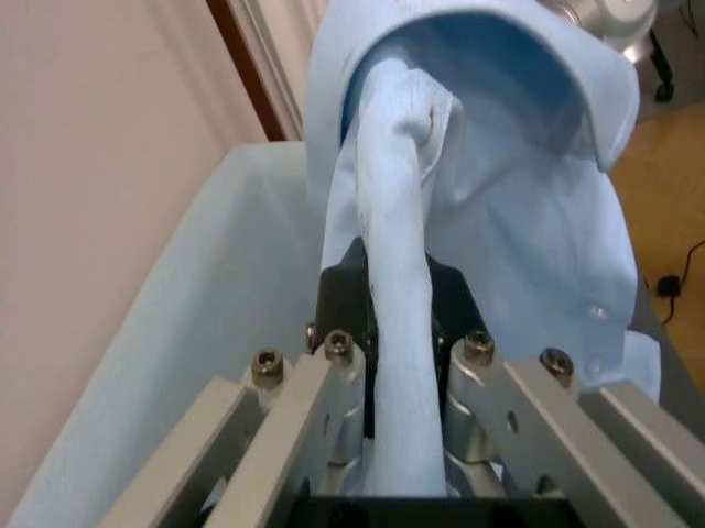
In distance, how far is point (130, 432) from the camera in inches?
16.04

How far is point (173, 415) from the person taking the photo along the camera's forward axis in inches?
17.98

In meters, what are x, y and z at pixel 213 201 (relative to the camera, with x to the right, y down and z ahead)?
(-0.242, -0.090, 0.640)

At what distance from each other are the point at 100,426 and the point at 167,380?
82 millimetres

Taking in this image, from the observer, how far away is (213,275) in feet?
1.888

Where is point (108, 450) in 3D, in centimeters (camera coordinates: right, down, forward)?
(-26.1, 15.0, 38.7)

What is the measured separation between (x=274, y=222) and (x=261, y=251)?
0.234 feet

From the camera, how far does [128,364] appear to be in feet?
1.463

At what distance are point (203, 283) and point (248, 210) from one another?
15.8 cm

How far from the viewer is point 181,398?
18.58 inches

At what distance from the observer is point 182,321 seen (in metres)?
0.512

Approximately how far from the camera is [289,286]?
742 millimetres

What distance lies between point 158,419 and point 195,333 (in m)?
0.108

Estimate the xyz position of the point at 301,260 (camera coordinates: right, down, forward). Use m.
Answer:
(-0.099, -0.013, 0.763)

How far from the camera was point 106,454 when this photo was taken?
0.384 meters

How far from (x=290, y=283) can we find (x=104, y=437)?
402mm

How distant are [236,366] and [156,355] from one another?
0.135 meters

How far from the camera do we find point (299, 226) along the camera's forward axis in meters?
0.750
